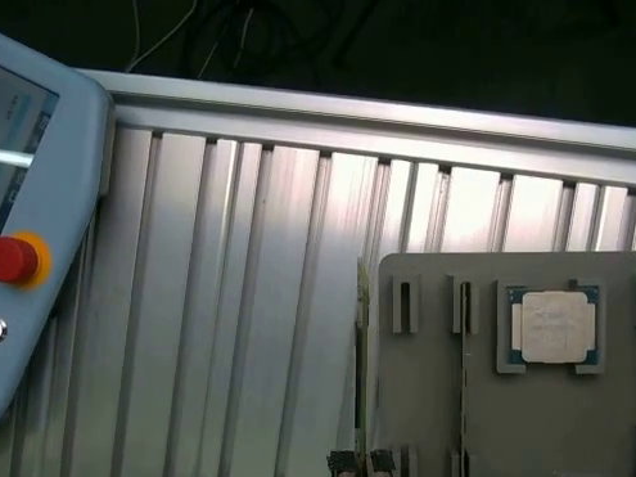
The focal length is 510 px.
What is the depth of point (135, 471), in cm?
36.4
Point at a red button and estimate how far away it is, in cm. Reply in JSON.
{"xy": [9, 259], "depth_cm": 30.5}
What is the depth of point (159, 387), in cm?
35.9
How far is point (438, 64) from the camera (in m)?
1.113
